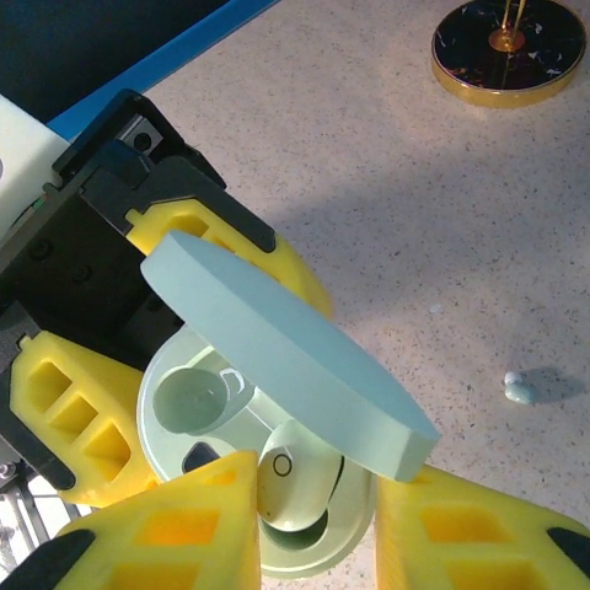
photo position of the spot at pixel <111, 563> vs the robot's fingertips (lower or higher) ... lower
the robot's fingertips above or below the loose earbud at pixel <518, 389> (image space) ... below
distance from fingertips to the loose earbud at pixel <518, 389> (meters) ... 0.320
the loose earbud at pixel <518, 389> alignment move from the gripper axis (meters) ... right: 0.158, then down: 0.153
